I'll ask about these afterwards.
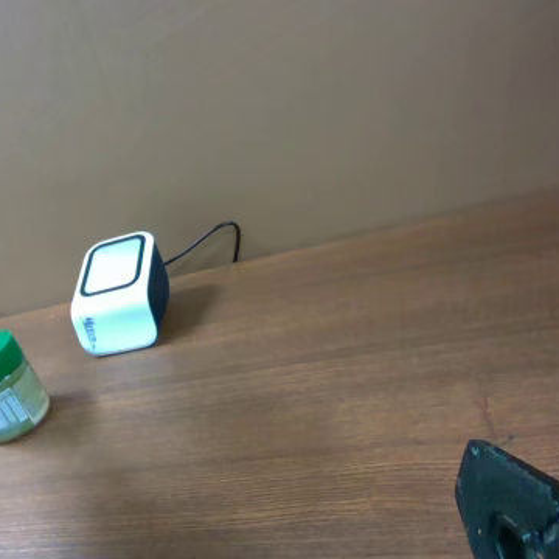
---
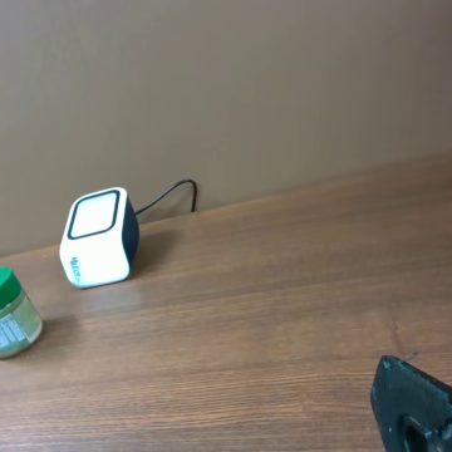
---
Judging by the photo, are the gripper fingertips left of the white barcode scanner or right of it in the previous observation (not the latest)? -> right
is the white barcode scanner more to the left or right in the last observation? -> left
